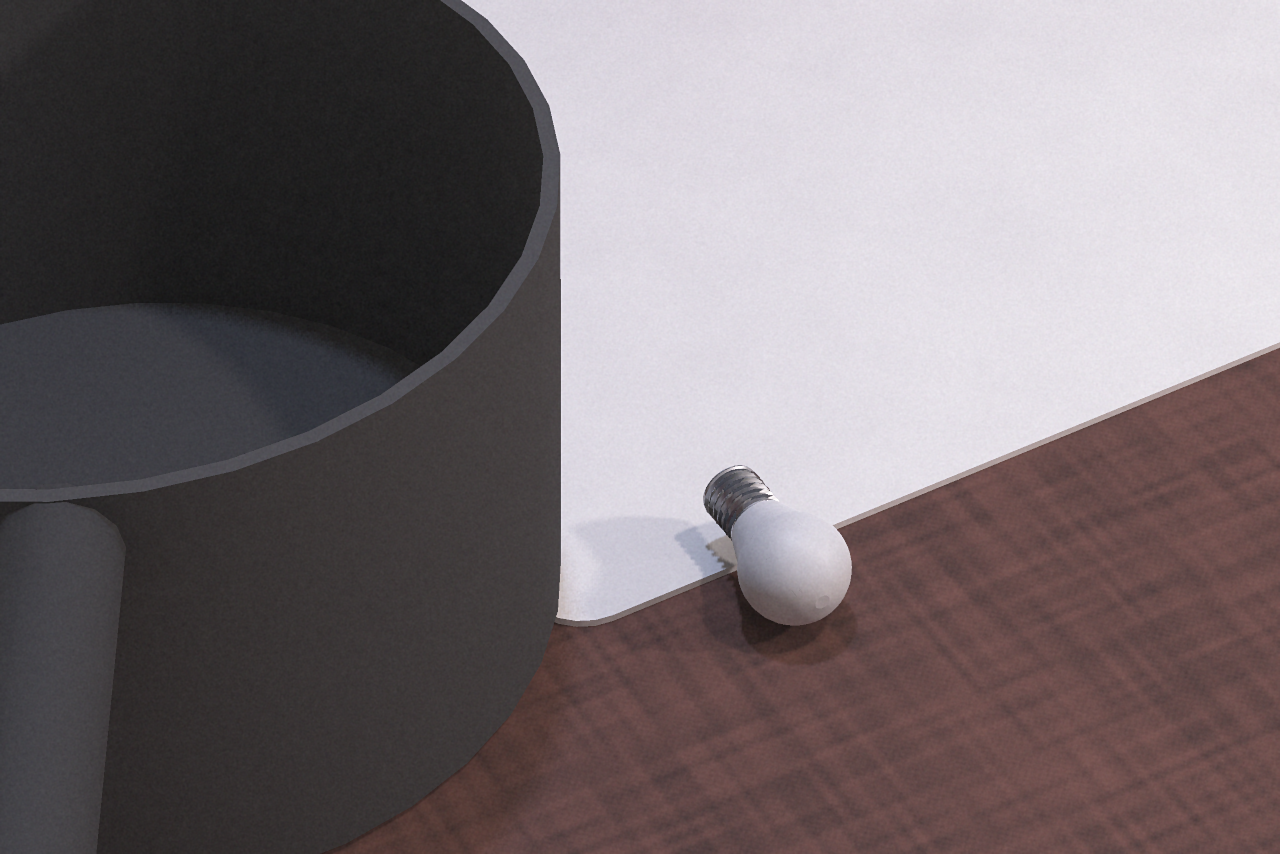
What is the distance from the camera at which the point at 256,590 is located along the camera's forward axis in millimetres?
681

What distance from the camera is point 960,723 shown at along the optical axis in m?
0.75

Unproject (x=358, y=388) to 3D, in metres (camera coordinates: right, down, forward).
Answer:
(-0.056, -0.008, 0.820)

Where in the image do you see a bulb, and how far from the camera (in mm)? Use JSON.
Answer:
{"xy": [779, 549], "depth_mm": 758}

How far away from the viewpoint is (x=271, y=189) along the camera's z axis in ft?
2.69

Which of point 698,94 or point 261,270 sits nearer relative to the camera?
point 261,270

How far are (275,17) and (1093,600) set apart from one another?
0.19 m

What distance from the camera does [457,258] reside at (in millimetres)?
796

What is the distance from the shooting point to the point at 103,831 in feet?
2.33

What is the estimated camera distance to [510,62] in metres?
0.75

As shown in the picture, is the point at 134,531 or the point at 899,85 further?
the point at 899,85

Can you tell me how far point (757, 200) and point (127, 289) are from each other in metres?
0.13

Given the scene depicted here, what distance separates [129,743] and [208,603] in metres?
0.03

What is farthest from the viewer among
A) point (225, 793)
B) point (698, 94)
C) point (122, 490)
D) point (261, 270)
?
point (698, 94)

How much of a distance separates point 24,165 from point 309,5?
2.80 inches

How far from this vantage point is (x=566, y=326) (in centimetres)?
84.0

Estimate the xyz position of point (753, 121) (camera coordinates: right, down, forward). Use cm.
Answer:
(2.4, -6.6, 89.2)

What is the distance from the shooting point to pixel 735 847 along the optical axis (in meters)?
0.73
